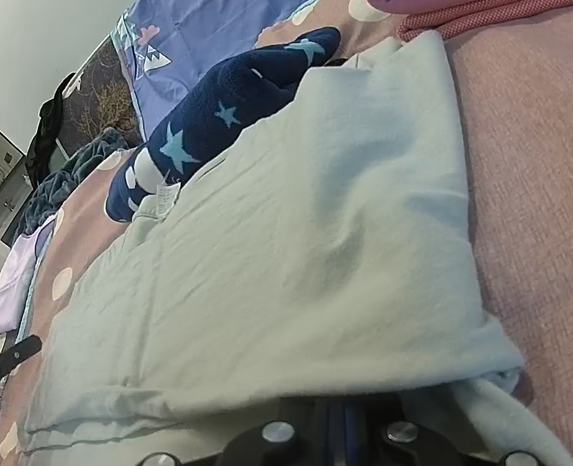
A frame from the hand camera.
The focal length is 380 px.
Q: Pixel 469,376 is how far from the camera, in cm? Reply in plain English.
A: In camera coordinates, pixel 469,376 has a depth of 7.5 centimetres.
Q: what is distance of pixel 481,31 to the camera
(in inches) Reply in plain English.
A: The distance between the lens and pixel 481,31 is 6.4 inches.
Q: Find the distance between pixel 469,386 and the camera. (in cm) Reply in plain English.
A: Seen from the camera, pixel 469,386 lies at a depth of 7.7 centimetres.
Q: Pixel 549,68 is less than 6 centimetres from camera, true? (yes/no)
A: No.
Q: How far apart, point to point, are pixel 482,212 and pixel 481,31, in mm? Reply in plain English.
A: The direct distance between pixel 482,212 and pixel 481,31 works out to 122 millimetres.
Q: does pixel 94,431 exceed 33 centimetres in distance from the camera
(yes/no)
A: No.
